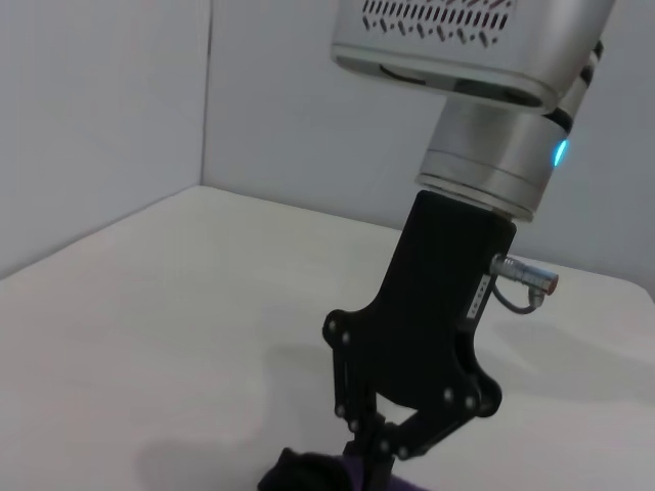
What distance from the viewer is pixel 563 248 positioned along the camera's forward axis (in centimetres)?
78.0

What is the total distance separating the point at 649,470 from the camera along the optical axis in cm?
43.1

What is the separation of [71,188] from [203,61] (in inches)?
10.72

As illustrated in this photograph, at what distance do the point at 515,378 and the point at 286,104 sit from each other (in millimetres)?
456

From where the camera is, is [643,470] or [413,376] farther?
[643,470]

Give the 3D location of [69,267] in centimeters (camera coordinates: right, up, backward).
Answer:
(-23.1, -1.8, -57.7)

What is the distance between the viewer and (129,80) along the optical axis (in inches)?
25.61

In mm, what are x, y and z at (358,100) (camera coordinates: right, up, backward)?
(47, 184, -776)

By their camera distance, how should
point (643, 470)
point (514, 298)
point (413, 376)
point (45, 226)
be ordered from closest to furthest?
point (413, 376)
point (643, 470)
point (45, 226)
point (514, 298)

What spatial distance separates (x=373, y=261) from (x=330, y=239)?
0.228ft

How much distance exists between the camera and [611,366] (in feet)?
1.84

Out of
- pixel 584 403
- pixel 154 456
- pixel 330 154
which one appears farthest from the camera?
pixel 330 154

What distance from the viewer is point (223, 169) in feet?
2.79

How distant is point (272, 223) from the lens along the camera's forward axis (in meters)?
0.77

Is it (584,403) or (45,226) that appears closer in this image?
(584,403)

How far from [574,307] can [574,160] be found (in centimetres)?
18.4

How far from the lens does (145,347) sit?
0.48 m

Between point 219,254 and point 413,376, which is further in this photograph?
point 219,254

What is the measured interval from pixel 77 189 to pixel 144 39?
0.578 feet

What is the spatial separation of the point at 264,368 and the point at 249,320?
0.240 feet

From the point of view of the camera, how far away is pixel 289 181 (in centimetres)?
83.5

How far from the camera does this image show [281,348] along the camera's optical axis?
1.647 feet

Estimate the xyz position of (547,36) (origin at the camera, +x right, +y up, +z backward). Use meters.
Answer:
(0.075, 0.071, -0.209)
